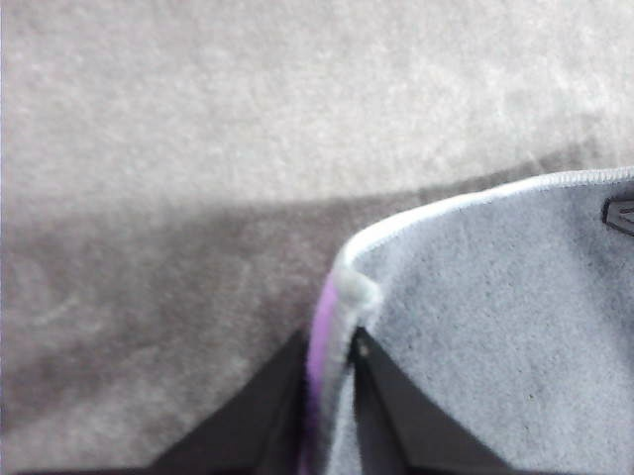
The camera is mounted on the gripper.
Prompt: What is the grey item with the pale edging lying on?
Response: A brownish-grey, textured surface

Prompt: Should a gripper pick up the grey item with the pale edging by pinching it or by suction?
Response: Pinching

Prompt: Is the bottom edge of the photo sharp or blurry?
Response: Blurry

Prompt: Need depth of the point at x=129, y=100 from the camera. A rough figure will do. Reply in plain English.
Response: Maybe 12 cm.

